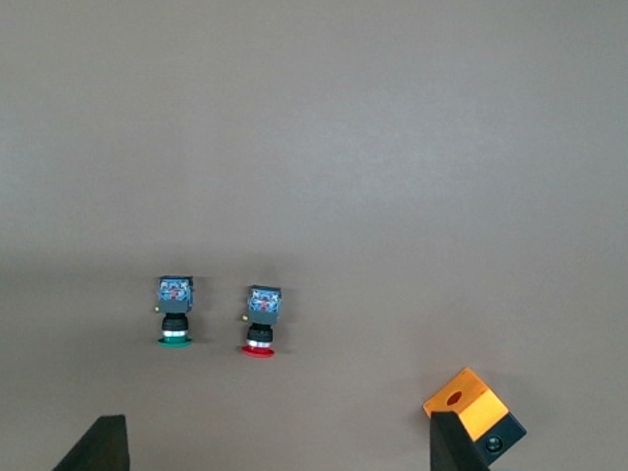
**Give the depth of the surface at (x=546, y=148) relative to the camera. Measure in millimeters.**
Close to 591 mm.

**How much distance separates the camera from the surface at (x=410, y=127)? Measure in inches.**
It's about 23.1 in away.

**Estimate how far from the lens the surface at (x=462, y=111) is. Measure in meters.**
I'd say 0.586 m.

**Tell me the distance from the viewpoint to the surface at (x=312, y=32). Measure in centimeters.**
57.4 cm, roughly.

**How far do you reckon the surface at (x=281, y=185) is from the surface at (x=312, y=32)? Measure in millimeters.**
Close to 174 mm.

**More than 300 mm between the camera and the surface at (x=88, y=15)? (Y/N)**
Y

